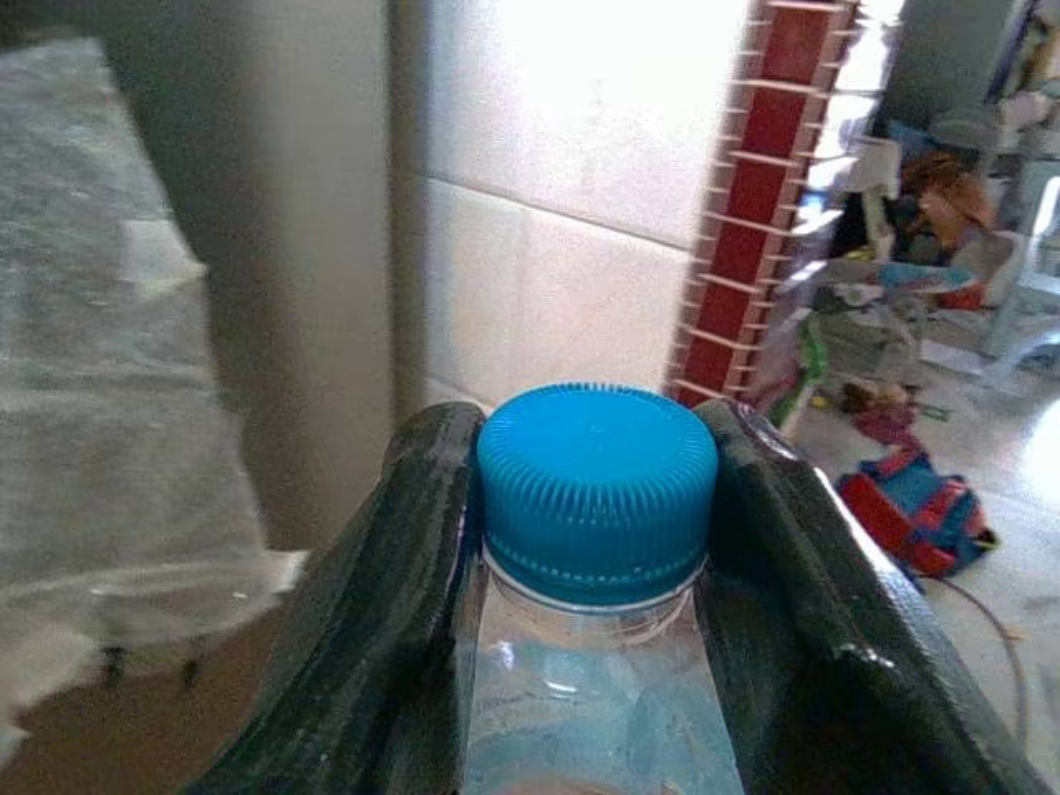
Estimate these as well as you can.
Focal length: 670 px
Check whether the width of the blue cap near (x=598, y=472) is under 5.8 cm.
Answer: yes
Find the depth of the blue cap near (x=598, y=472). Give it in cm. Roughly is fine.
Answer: approximately 8 cm
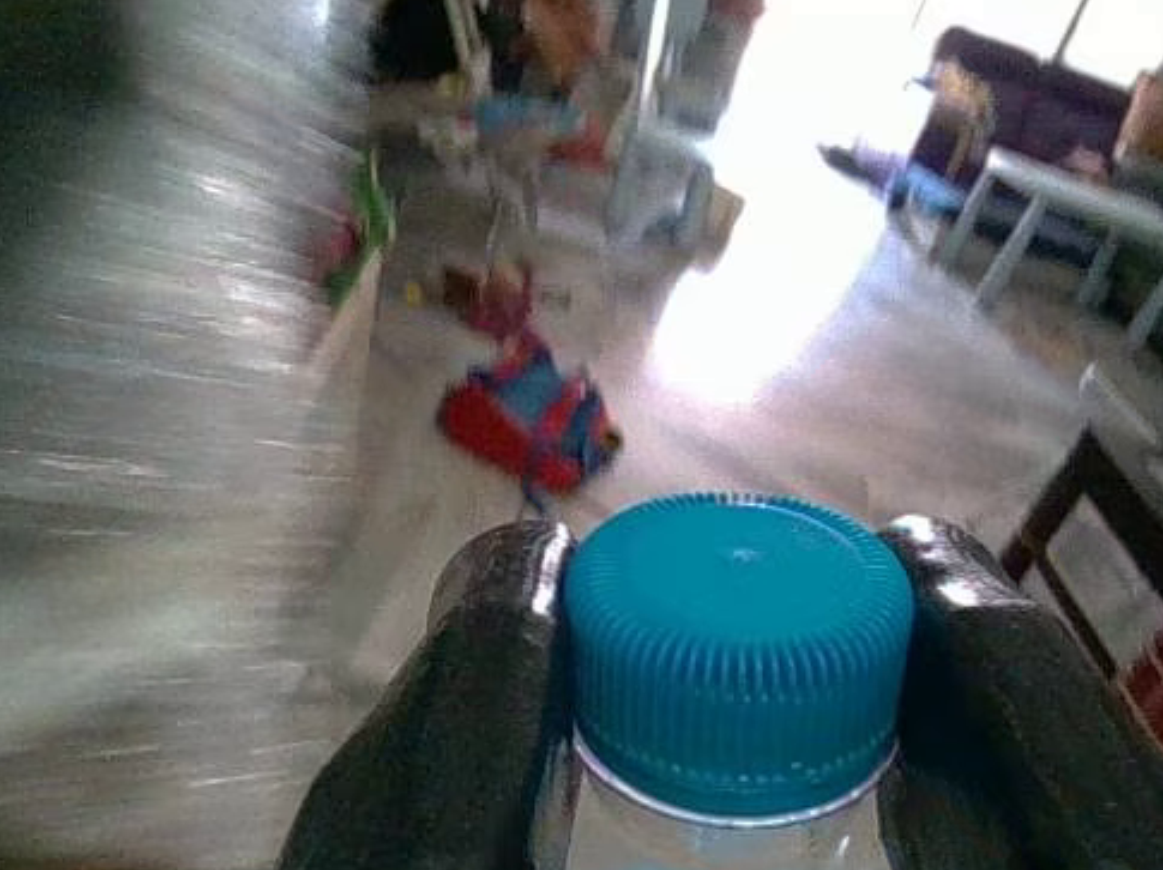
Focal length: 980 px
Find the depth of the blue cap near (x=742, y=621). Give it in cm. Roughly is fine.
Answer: approximately 7 cm
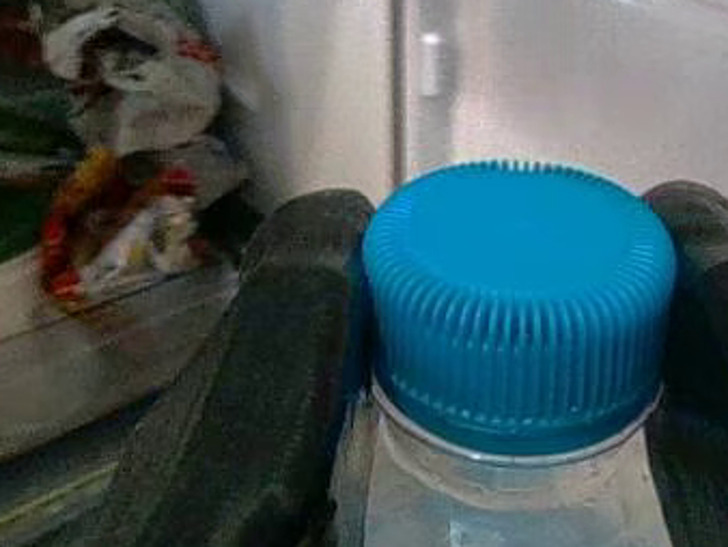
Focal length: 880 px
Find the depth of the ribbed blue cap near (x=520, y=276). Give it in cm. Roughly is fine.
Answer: approximately 7 cm
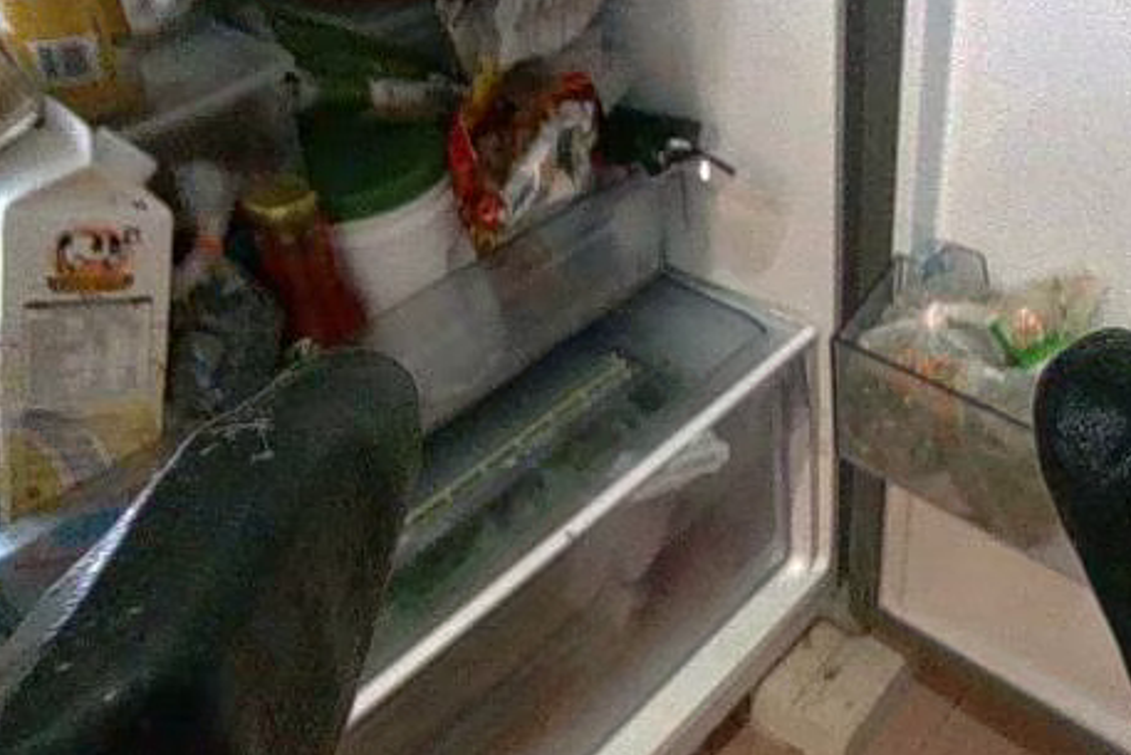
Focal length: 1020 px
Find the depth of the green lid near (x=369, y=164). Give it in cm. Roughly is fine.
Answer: approximately 59 cm
